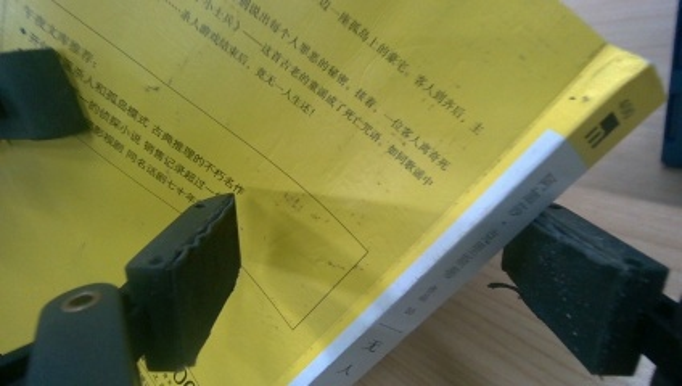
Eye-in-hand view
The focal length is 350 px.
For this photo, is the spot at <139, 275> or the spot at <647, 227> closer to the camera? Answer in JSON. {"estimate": "spot at <139, 275>"}
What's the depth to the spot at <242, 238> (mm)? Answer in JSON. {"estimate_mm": 96}
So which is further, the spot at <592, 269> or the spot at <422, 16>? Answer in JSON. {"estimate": "spot at <422, 16>"}
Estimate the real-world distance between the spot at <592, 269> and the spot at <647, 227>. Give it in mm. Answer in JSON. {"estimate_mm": 124}
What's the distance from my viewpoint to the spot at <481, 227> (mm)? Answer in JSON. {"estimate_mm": 76}
